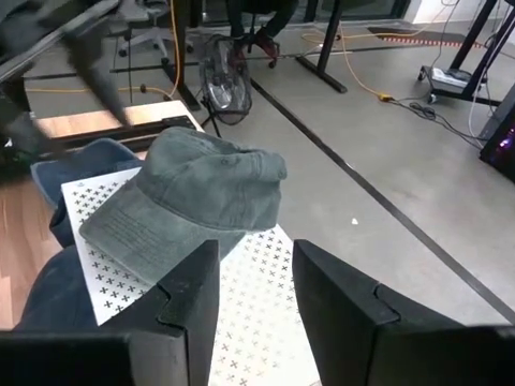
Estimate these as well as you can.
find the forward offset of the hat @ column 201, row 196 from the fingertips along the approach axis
around 24.2 centimetres
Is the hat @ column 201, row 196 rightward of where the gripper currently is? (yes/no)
no
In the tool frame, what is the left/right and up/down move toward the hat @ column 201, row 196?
left 3.8 centimetres / down 7.5 centimetres
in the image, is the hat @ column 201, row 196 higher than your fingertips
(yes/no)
yes
